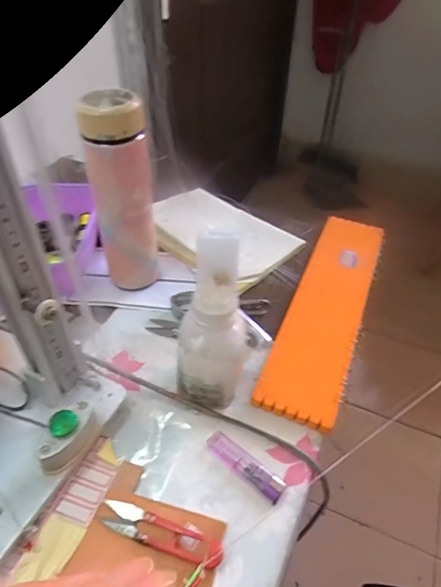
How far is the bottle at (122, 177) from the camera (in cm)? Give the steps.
Edge pixels: (106, 88), (139, 289)
True span ≈ 22.3 cm
Span in the image = √((139 - 106)² + (289 - 88)²) = 204 px
Focal length ≈ 420 px
Depth = focal length · true span / span in the image = 420 · 22.3 / 204 = 45.9 cm
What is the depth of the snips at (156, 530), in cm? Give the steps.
Edge pixels: (104, 503), (223, 550)
True span ≈ 10.0 cm
Span in the image = √((223 - 104)² + (550 - 503)²) = 128 px
Depth = focal length · true span / span in the image = 420 · 10.0 / 128 = 32.8 cm
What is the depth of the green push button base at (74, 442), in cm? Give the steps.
Edge pixels: (39, 463), (94, 409)
True span ≈ 6.4 cm
Span in the image = √((94 - 39)² + (463 - 409)²) = 77 px
Depth = focal length · true span / span in the image = 420 · 6.4 / 77 = 34.9 cm
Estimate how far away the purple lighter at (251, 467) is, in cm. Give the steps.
Edge pixels: (210, 436), (281, 496)
True span ≈ 8.1 cm
Span in the image = √((281 - 210)² + (496 - 436)²) = 93 px
Depth = focal length · true span / span in the image = 420 · 8.1 / 93 = 36.6 cm
